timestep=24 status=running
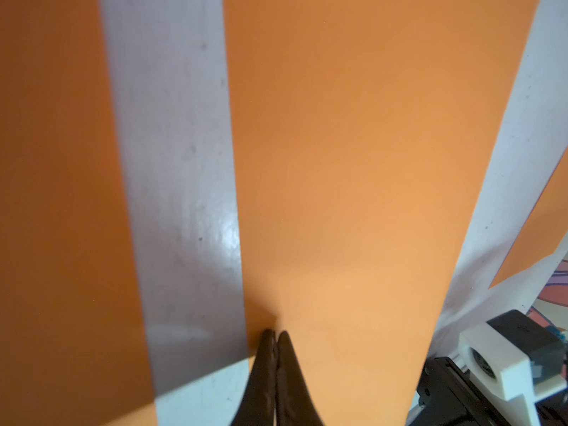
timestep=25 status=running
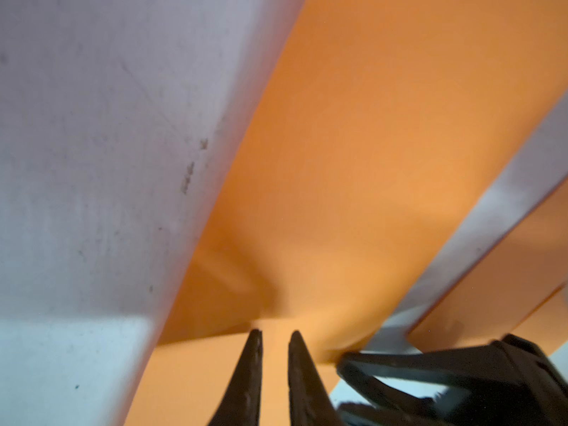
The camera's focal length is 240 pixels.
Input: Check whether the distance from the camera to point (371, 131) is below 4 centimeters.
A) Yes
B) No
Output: B)
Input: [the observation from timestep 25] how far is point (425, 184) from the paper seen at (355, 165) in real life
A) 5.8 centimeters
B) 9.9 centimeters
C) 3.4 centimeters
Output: C)
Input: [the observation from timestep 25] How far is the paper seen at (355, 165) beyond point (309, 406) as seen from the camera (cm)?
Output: 2.4 centimeters.
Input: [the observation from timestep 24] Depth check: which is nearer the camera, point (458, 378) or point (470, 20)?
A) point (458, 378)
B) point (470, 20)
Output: B)
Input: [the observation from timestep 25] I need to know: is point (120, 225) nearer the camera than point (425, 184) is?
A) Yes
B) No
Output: A)
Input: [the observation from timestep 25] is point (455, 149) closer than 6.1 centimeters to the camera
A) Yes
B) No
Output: B)
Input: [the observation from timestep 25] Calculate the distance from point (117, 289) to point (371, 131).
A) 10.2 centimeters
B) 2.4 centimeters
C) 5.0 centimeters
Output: A)
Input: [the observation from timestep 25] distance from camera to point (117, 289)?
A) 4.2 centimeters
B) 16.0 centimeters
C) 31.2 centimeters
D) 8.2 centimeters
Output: D)
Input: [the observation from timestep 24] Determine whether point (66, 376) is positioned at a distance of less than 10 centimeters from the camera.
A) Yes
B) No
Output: A)
